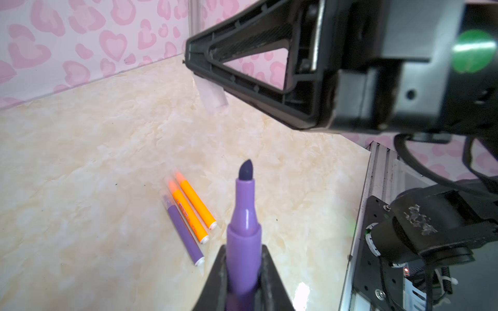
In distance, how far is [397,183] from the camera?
17.09 inches

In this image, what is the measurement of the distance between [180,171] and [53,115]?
0.31 m

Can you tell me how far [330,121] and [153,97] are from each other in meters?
0.51

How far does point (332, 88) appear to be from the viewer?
0.07 metres

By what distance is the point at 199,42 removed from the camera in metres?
0.10

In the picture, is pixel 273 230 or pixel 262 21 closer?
pixel 262 21

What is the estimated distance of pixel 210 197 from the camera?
0.33 metres

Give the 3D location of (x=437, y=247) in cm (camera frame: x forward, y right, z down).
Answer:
(20.6, 23.2, 10.1)

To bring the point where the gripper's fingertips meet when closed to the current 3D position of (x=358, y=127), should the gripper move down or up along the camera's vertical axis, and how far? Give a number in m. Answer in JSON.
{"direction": "up", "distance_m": 0.060}

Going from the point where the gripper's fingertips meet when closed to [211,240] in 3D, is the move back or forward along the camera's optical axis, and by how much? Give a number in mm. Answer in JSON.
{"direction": "forward", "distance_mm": 188}

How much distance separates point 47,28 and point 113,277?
1.678ft

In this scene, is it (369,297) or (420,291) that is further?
(420,291)

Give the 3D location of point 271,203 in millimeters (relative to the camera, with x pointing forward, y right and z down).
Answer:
(342, 58, 89)

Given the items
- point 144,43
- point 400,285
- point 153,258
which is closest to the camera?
point 153,258

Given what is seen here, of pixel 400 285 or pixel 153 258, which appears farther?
pixel 400 285

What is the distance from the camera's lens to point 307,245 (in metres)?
0.31

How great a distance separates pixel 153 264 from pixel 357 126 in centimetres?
29.6

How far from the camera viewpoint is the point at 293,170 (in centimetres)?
40.4

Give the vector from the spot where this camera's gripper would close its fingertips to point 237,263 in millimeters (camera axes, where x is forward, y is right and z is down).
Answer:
(-30, -1, -14)

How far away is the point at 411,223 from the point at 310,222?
0.14 metres

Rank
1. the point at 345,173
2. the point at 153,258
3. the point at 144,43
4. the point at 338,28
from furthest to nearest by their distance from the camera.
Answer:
1. the point at 144,43
2. the point at 345,173
3. the point at 153,258
4. the point at 338,28

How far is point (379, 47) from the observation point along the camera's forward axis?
0.05 metres

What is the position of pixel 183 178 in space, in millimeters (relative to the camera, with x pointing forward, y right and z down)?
(333, -112, 41)

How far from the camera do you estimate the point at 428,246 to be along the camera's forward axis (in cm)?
21.3

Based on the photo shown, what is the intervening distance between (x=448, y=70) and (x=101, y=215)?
14.95 inches

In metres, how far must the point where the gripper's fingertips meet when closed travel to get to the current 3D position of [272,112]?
0.07

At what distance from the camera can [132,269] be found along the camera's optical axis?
9.55 inches
